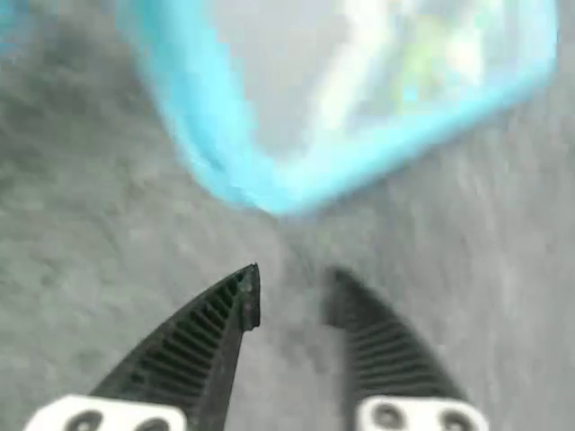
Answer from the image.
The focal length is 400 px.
- depth at the surface at (361, 65): 19.8 centimetres
- depth of the surface at (32, 316): 16.7 centimetres
- distance the surface at (317, 231) to the surface at (4, 88): 14.3 centimetres
- range to the surface at (145, 216): 17.6 centimetres
- estimated 3D distance, the surface at (32, 316) to the surface at (361, 65): 18.3 centimetres
